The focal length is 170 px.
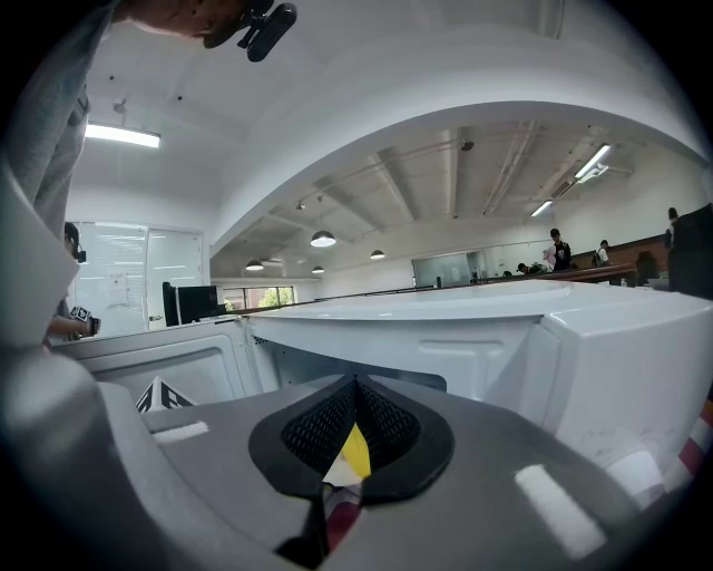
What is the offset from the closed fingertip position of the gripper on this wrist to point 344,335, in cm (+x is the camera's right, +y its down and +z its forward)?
(-0.2, -2.0, 1.0)

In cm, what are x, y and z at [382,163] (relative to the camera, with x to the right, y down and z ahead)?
(46.0, -227.2, 264.2)

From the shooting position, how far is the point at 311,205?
11.432ft

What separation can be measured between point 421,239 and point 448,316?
5434 mm

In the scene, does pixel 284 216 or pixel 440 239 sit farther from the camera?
pixel 440 239

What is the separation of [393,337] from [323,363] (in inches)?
13.31

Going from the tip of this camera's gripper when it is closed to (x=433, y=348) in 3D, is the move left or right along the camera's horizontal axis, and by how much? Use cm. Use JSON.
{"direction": "right", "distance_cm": 4.7}

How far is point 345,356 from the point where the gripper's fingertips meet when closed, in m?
0.011

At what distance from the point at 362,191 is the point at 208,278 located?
3459 millimetres

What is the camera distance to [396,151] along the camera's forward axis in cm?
239.5

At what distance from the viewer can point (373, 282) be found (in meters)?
5.349

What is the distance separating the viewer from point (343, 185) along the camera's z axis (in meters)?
3.191

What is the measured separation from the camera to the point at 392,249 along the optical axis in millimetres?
5182

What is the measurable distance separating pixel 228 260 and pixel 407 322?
5737mm

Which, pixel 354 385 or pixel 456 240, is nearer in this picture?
pixel 354 385

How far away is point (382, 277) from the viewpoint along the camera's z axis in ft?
17.322

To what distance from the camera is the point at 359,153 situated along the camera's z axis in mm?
1161

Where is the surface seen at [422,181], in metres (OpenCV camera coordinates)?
(1.471, -2.409, 3.285)

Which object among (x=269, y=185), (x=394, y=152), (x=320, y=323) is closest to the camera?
(x=320, y=323)

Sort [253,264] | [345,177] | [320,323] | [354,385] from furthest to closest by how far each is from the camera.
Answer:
[253,264], [345,177], [320,323], [354,385]

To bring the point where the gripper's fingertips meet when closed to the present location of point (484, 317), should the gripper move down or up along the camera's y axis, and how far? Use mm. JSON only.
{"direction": "up", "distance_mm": 40}

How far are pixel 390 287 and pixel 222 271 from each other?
16.697 ft

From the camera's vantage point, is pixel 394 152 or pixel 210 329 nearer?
pixel 210 329

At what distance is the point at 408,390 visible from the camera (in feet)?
0.271

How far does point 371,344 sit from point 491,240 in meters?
5.856

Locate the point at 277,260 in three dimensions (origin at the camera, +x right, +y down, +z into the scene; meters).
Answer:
(-2.505, -0.883, 5.003)

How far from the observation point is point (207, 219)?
2205 mm
